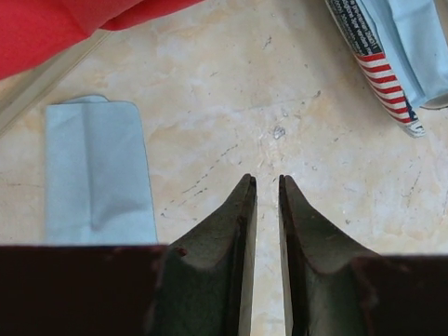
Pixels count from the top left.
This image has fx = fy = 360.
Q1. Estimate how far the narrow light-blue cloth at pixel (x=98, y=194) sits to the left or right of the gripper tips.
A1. Seen from the wrist camera, the narrow light-blue cloth at pixel (x=98, y=194) is offset from the fingertips by 10.2 centimetres to the left.

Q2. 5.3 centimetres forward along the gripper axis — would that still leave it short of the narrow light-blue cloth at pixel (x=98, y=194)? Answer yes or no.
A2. no

